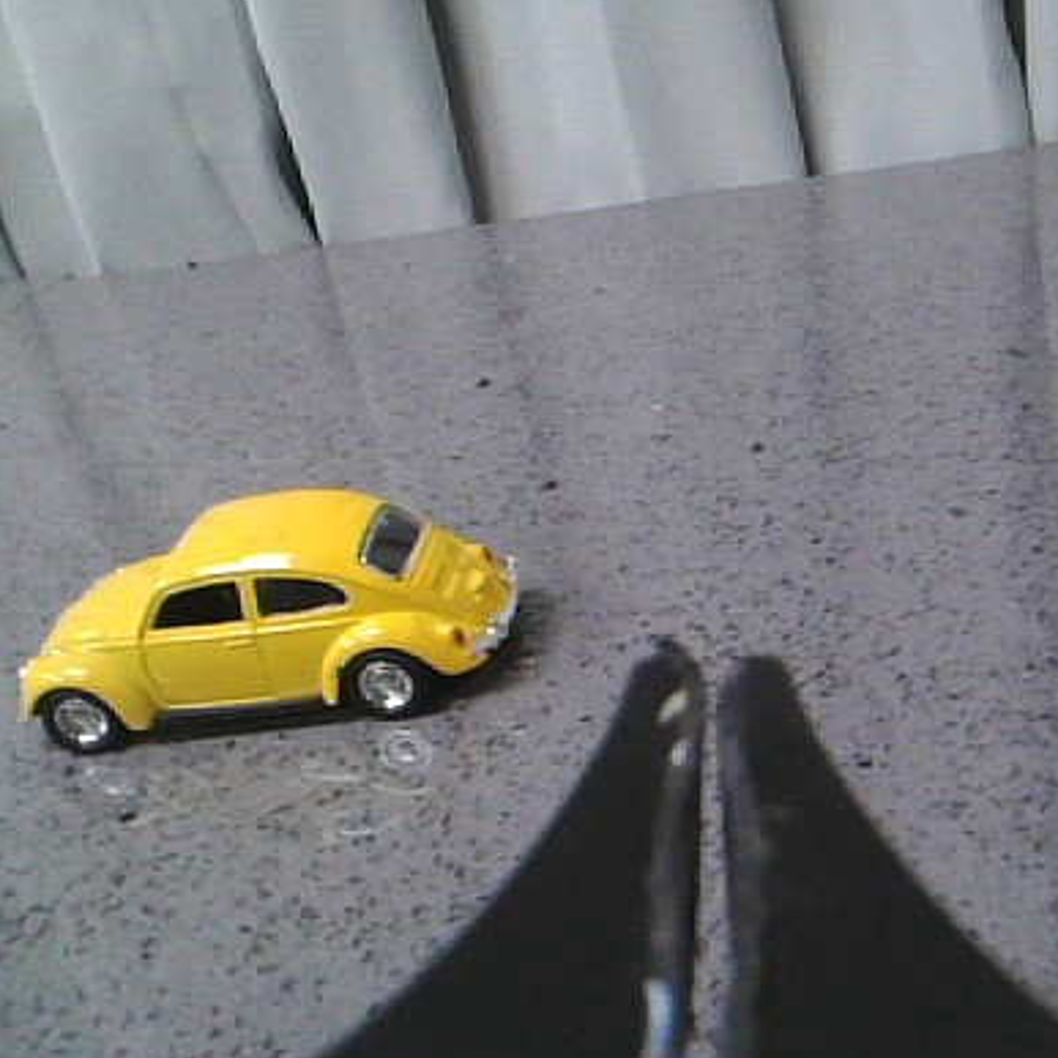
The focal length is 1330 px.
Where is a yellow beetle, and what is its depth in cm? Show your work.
Pixel: (296, 594)
Opposite edges: (47, 639), (516, 582)
Size in the image = √((516 − 47)² + (639 − 582)²) = 472 px
True size ≈ 10.4 cm
Distance = focal length × true size / size in the image = 1330 × 10.4 / 472 = 29.3 cm
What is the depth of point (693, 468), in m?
0.38
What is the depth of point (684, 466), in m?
0.38
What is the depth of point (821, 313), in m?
0.48
